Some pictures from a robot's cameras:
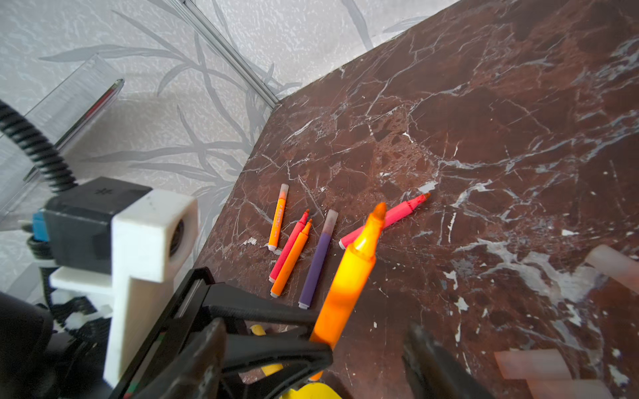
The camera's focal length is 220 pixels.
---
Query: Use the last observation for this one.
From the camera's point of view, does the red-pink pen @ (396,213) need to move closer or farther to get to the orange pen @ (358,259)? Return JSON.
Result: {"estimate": "closer"}
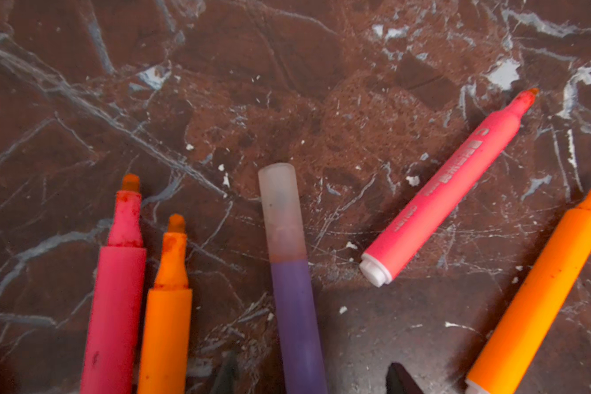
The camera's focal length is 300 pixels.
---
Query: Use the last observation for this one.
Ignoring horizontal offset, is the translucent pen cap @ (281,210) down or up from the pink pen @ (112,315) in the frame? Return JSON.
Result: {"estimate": "up"}
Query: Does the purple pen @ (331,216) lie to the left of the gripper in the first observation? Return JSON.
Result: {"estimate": false}
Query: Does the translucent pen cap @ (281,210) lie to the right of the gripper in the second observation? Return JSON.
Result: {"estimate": false}
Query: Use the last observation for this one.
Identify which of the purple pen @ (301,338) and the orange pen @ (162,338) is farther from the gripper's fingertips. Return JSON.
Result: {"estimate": "orange pen"}
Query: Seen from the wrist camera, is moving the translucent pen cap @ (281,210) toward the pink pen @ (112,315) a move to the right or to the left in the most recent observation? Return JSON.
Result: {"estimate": "left"}
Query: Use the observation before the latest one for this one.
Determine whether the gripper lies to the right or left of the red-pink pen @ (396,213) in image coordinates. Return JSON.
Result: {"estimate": "left"}
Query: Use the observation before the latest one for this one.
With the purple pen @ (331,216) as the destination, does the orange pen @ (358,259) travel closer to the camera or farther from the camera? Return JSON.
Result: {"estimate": "farther"}
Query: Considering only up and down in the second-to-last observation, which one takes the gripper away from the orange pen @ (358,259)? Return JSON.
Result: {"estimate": "down"}
